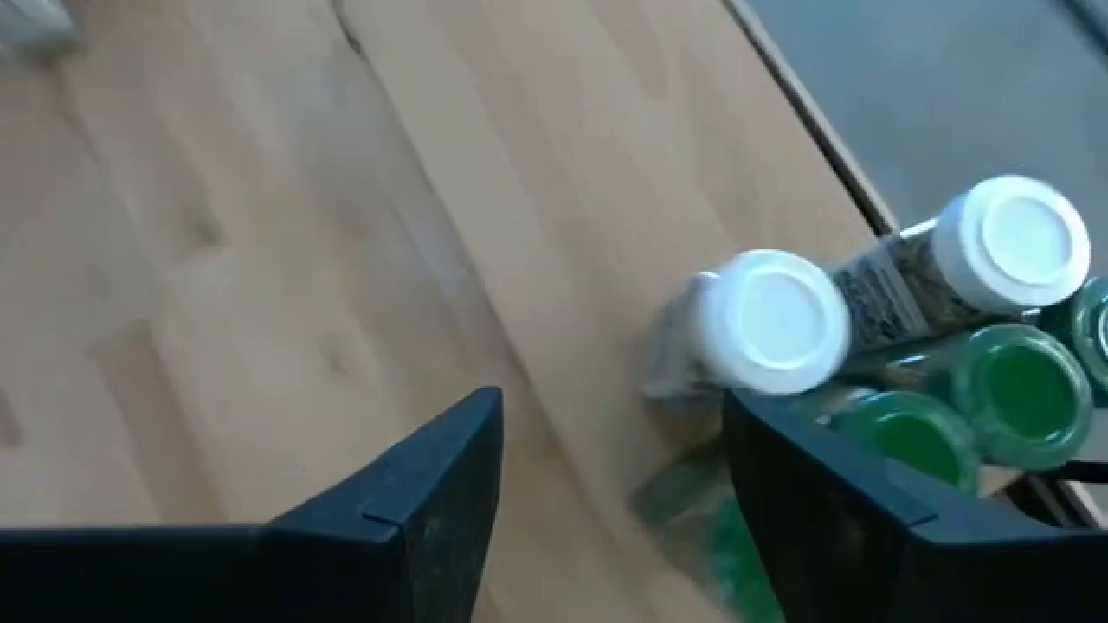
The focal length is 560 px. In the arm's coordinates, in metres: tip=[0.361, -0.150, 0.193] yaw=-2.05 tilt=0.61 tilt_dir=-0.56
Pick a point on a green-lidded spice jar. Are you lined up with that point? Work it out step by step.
Green-lidded spice jar: pixel (902, 423)
Going straight down, the gripper lands at: (566, 436)
Offset right in the image ~ 0.092 m
Offset up in the image ~ 0.001 m
Image right, in the arm's axes = (cos(yaw), sin(yaw)) = (cos(-2.05), sin(-2.05)) = (-0.461, -0.887)
Image up, in the arm's axes = (-sin(yaw), cos(yaw)) = (0.887, -0.461)
Move = offset right * image right + offset up * image up = 0.092 * (-0.461, -0.887) + 0.001 * (0.887, -0.461) = (-0.042, -0.082) m
Target = tip + move = (0.361, -0.150) + (-0.042, -0.082) = (0.319, -0.232) m
Length of the move = sqrt((-0.042)**2 + (-0.082)**2) = 0.092 m
Lined up (within 0.02 m)? 0.092 >= 0.02, so no
